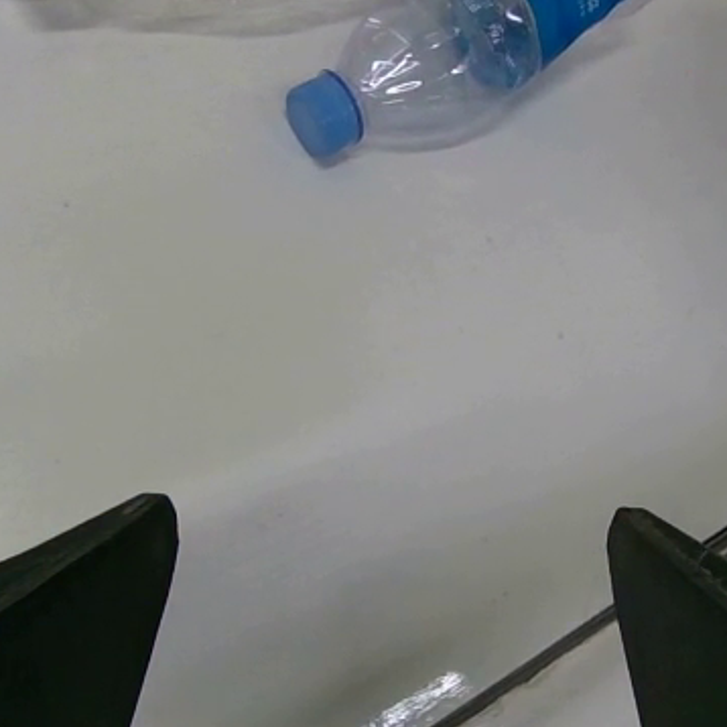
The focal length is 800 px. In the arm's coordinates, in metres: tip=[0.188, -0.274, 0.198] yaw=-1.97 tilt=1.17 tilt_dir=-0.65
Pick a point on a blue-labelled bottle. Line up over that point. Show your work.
Blue-labelled bottle: pixel (476, 21)
Going straight down, the gripper lands at: (167, 565)
Gap right in the image ~ 0.110 m
Gap up in the image ~ 0.249 m
Image right, in the arm's axes = (cos(yaw), sin(yaw)) = (cos(-1.97), sin(-1.97)) = (-0.389, -0.921)
Image up, in the arm's axes = (-sin(yaw), cos(yaw)) = (0.921, -0.389)
Move = gap right * image right + gap up * image up = 0.110 * (-0.389, -0.921) + 0.249 * (0.921, -0.389) = (0.187, -0.198) m
New position = tip + move = (0.188, -0.274) + (0.187, -0.198) = (0.375, -0.472) m
Distance to move = sqrt(0.187**2 + (-0.198)**2) = 0.272 m
Lined up before the move (within 0.02 m)? 0.272 >= 0.02, so no
